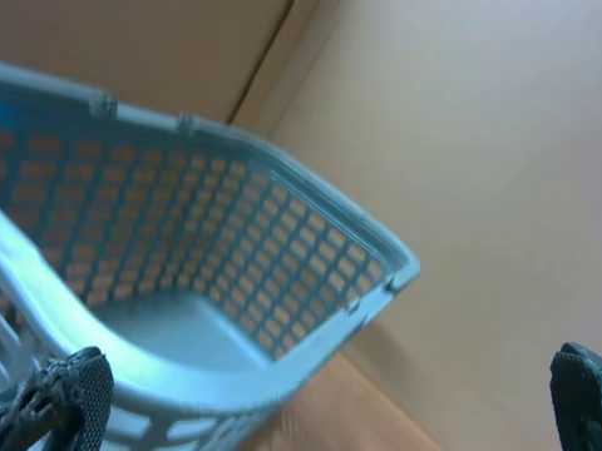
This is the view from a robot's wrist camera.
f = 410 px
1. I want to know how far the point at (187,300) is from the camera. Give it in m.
About 0.637 m
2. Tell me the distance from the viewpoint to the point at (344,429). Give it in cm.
About 59.4 cm
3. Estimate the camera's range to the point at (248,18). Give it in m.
About 0.632 m
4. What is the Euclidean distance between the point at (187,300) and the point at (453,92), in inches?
About 21.0 in
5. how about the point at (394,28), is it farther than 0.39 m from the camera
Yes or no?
Yes
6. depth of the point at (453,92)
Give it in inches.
About 25.2 in
